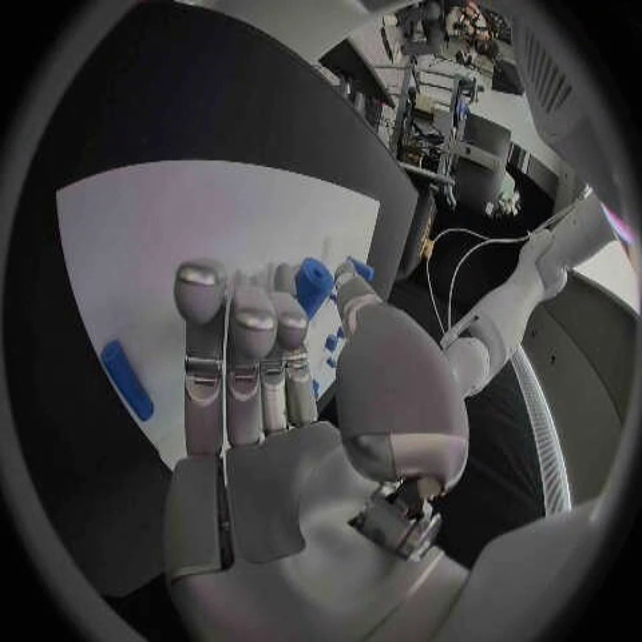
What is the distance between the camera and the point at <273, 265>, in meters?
0.157
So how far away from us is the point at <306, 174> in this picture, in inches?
5.7
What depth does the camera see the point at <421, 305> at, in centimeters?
222.4
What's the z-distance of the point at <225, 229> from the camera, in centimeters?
10.9
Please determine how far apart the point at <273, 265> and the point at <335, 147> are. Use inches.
4.8
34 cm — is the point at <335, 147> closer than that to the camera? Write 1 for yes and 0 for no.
1
